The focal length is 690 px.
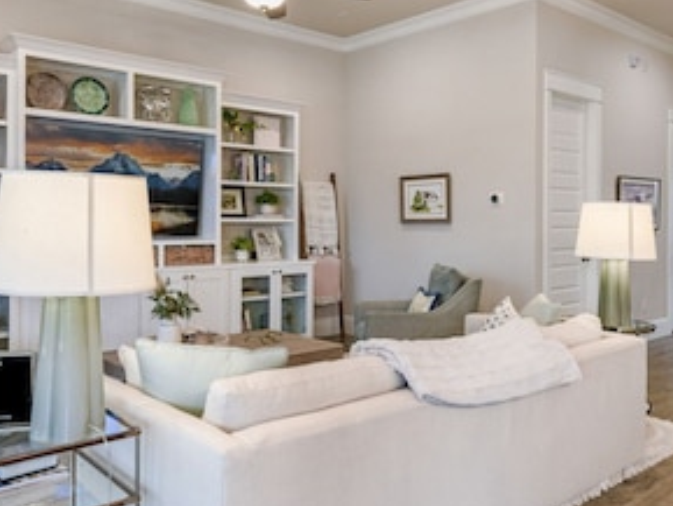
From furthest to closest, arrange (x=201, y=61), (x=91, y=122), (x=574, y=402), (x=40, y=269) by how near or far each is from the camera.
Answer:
(x=201, y=61) → (x=91, y=122) → (x=574, y=402) → (x=40, y=269)

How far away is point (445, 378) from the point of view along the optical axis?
97.3 inches

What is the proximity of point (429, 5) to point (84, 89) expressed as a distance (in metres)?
3.06

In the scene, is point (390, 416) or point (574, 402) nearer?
point (390, 416)

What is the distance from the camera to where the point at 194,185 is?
5.82 metres

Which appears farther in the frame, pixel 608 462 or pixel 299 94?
pixel 299 94

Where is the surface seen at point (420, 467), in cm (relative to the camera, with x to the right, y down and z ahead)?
(29, 73, 236)

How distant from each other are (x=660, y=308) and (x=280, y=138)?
4.41m

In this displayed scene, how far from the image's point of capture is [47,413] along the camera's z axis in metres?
2.04

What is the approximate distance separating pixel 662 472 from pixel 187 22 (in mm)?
5027

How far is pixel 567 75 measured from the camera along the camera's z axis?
19.5ft

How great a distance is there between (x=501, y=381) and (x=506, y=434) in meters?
0.24

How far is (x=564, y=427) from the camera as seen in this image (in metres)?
3.00

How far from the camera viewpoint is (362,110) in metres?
7.14

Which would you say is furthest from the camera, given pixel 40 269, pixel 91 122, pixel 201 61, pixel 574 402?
pixel 201 61

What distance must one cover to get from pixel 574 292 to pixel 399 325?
2.17m

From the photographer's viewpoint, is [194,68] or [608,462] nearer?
[608,462]

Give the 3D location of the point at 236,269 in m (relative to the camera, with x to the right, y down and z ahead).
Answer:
(-0.85, 0.14, 5.88)

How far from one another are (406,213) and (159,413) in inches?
190

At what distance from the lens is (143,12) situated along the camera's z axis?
5761 millimetres

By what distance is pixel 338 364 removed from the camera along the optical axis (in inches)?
92.0

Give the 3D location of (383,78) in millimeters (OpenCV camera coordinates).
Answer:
(471, -1770, 6906)

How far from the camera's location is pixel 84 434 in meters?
2.05
